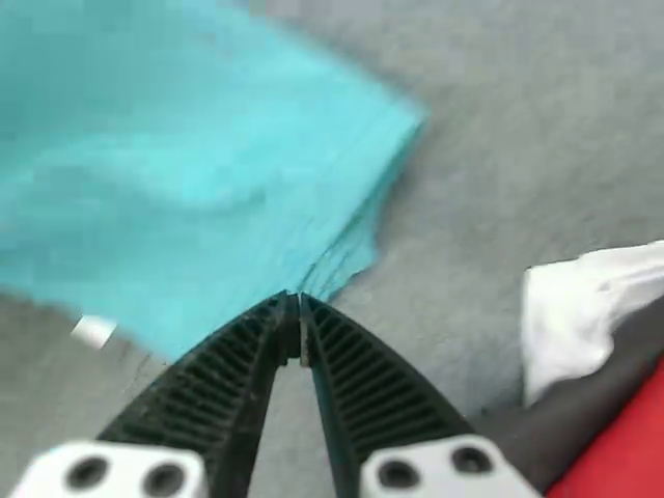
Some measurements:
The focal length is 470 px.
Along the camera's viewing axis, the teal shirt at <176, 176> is 20 centimetres out.
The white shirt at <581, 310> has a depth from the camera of 21 centimetres.
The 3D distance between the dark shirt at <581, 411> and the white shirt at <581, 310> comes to 4 centimetres.
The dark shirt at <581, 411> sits 19 centimetres from the camera.
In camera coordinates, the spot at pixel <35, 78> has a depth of 19 centimetres.
